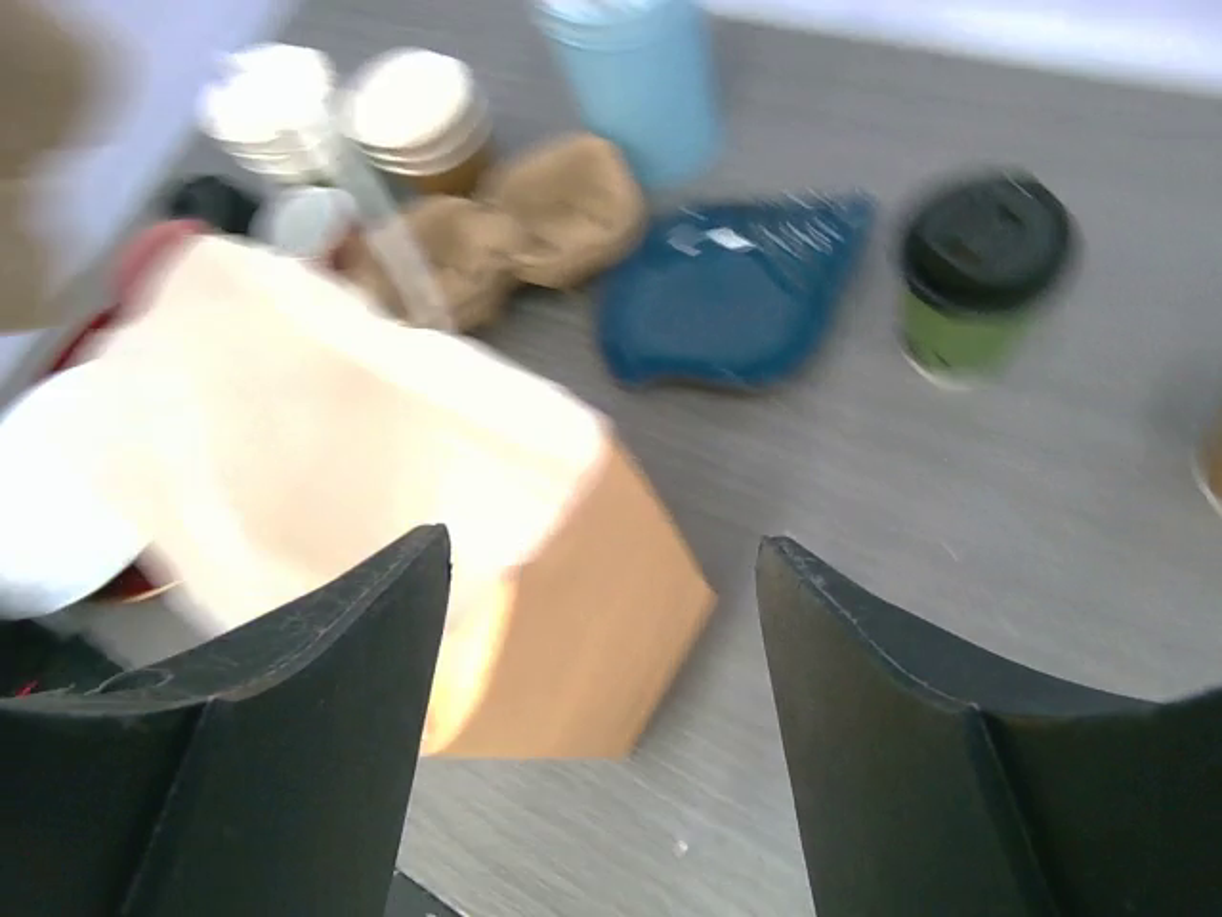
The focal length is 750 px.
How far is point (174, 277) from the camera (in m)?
0.296
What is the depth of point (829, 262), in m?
0.506
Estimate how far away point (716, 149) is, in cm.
58.2
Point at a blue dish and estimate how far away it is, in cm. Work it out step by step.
Location: (728, 295)
Edge pixels: (602, 291), (842, 291)
Apparent span = 842 - 602 = 240 px
Actual span: about 16.5 cm
Distance = focal length * actual span / apparent span = 750 * 16.5 / 240 = 51.6 cm
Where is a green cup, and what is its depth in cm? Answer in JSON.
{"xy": [986, 247], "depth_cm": 37.4}
